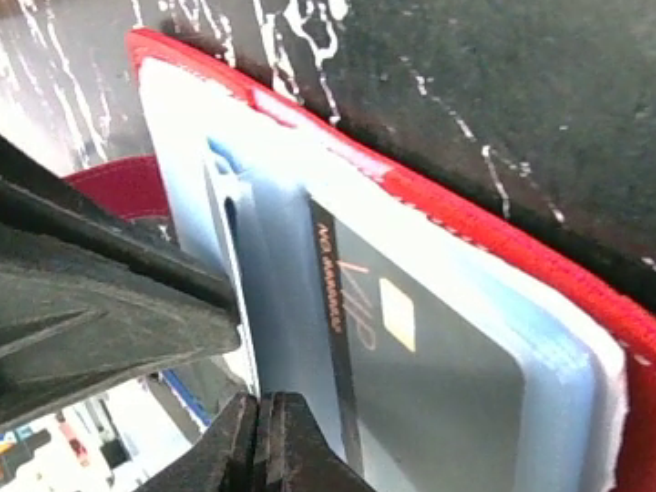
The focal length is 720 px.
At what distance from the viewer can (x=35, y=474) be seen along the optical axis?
136.5 centimetres

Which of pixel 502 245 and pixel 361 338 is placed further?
pixel 361 338

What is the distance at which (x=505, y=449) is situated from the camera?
0.336 feet

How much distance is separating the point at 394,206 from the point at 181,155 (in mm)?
80

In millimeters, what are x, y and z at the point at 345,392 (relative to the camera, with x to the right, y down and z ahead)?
(4, 31, 150)

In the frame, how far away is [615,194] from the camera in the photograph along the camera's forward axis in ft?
0.269

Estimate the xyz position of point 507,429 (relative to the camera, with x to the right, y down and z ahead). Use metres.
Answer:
(0.025, 0.026, 0.100)

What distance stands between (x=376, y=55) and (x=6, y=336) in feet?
0.375

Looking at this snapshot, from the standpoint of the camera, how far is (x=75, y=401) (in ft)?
0.608

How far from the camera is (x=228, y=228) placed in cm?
14.2

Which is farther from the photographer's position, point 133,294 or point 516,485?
point 133,294

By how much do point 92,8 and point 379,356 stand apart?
14.8cm

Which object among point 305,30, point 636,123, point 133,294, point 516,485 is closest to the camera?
point 636,123

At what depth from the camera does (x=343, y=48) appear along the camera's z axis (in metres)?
0.115

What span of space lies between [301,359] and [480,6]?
0.294 ft

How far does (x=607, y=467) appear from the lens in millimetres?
85

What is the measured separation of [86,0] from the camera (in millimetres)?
218

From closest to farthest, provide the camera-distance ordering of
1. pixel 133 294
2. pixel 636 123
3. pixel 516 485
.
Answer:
pixel 636 123, pixel 516 485, pixel 133 294

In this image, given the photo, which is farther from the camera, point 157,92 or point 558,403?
point 157,92

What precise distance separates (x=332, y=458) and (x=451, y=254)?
34 mm

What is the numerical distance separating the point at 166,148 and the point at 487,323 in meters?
0.110

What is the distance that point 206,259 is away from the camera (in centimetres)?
18.8

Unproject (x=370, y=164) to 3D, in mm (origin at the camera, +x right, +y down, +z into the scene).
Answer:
(7, -13, 115)
